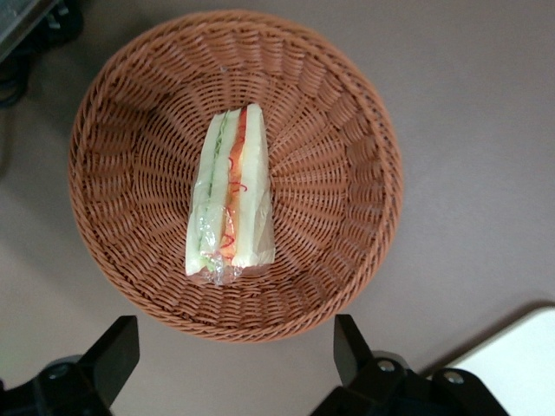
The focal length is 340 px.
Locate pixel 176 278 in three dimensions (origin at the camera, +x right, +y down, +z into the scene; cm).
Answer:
(-11.0, 7.0, 35.7)

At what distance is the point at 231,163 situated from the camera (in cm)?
26.3

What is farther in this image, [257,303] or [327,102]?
[257,303]

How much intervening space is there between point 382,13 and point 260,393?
432mm

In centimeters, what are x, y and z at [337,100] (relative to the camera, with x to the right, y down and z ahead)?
(5.0, -9.6, 28.8)

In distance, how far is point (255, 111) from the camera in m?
0.287

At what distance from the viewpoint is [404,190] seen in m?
0.339

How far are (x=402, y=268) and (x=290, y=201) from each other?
145 mm

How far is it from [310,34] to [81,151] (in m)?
0.215

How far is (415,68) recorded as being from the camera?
1.020ft

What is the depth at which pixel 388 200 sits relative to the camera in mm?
282

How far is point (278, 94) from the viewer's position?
0.307 meters

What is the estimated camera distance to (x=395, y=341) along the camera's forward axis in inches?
15.06

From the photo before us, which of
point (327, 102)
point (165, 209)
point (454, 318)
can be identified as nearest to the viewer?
point (327, 102)

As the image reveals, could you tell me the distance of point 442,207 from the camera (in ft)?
1.120

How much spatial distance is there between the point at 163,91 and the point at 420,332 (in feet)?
1.213

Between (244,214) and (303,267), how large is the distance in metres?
0.132

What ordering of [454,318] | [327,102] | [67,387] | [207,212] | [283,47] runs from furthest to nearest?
1. [454,318]
2. [327,102]
3. [283,47]
4. [207,212]
5. [67,387]

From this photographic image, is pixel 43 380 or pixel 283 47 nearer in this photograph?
pixel 43 380

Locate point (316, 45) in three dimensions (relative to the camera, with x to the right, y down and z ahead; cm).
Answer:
(2.9, -13.0, 26.0)

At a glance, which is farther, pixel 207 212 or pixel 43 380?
pixel 207 212

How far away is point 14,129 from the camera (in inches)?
13.70

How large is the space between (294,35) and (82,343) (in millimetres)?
417
